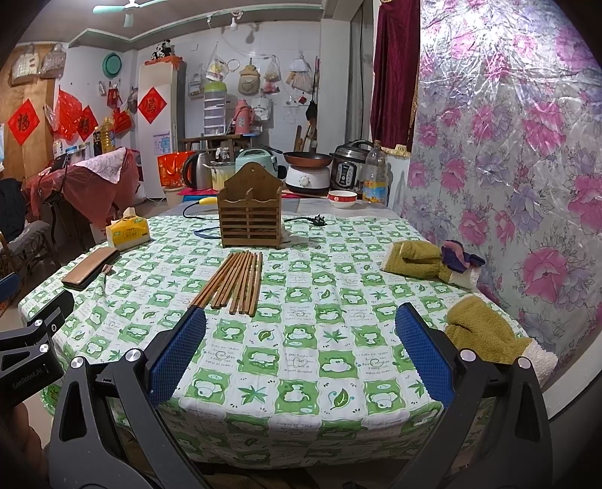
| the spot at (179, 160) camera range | 192.0 centimeters |
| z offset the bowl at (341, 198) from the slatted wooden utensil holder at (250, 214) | 38.8 centimeters |
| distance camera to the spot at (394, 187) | 108.9 centimeters |
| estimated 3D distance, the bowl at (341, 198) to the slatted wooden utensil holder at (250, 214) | 49.1 centimeters |
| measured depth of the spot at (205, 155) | 119.8 centimeters |
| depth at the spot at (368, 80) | 207.4 centimeters |
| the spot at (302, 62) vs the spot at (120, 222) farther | the spot at (302, 62) |
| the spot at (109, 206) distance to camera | 145.1 centimeters |
